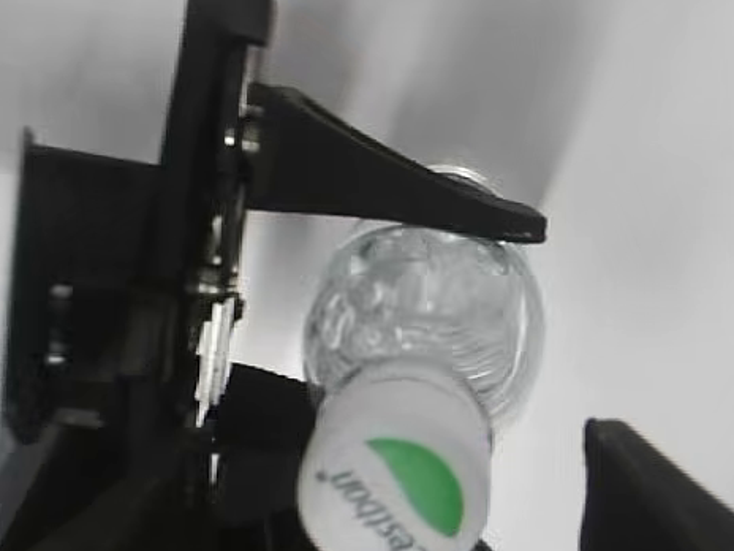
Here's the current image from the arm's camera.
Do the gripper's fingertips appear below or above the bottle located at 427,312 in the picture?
below
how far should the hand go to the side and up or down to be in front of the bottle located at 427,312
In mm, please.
8mm right, then 1mm up
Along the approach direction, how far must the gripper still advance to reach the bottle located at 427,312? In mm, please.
64mm
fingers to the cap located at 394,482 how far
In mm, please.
1mm
